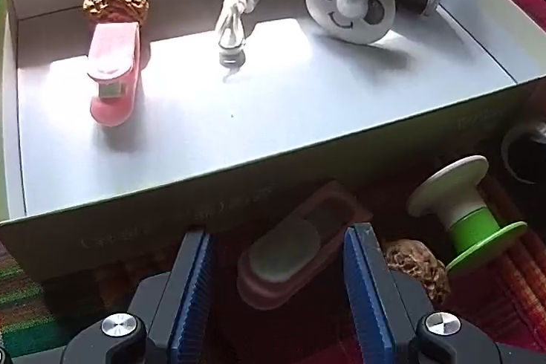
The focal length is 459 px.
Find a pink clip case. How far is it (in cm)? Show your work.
Pixel: (295, 260)
Endpoints: (278, 223), (319, 272)
Size in pixels = √((319 - 278)² + (272 - 223)²) = 64 px
Real size ≈ 1.9 cm
Depth = focal length × real size / size in pixels = 459 × 1.9 / 64 = 13.6 cm
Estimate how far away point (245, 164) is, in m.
0.12
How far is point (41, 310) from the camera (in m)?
0.12
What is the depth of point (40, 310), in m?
0.12
